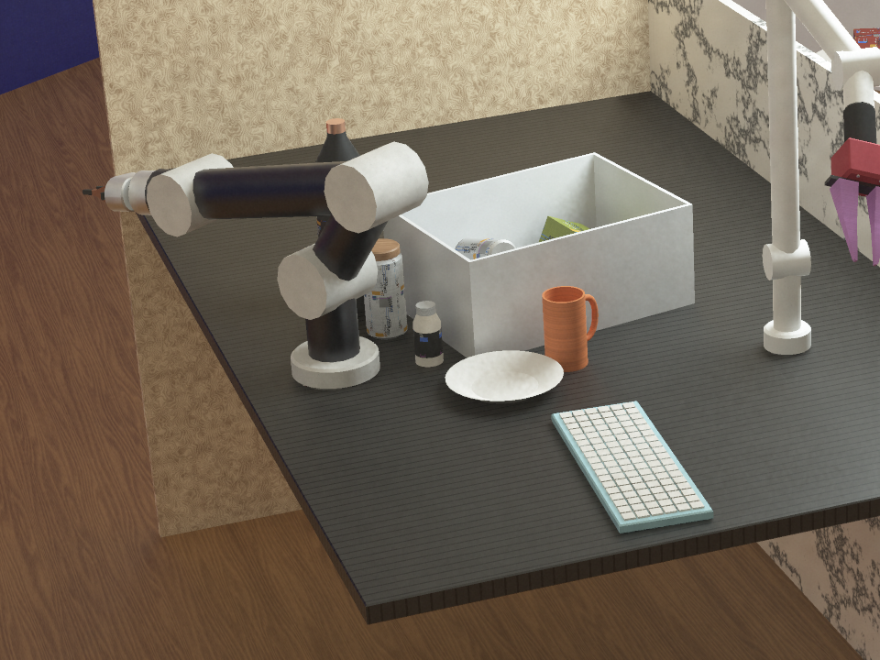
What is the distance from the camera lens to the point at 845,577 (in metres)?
4.40

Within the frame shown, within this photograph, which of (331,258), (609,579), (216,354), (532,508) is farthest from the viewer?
(609,579)

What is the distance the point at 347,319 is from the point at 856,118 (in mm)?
830

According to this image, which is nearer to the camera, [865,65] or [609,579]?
[865,65]

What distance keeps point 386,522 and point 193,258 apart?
106.5 centimetres

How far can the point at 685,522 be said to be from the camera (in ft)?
10.73

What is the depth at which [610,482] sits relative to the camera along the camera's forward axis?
3.36m

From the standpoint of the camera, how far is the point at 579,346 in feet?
12.21

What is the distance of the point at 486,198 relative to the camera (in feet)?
13.25

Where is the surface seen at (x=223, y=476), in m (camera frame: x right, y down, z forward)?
(-0.438, 0.295, 4.960)

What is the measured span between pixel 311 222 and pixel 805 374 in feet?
3.54

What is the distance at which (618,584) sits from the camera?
4.68 meters

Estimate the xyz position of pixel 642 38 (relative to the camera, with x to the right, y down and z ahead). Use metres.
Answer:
(0.401, -0.578, 4.874)

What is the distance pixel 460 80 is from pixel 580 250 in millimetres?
1072

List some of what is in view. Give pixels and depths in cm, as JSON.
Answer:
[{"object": "plate", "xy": [504, 376], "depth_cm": 372.3}, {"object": "bottle", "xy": [427, 335], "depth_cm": 376.0}]

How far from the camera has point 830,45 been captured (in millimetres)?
3474

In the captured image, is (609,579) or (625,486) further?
(609,579)

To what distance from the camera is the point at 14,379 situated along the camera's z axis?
225.47 inches
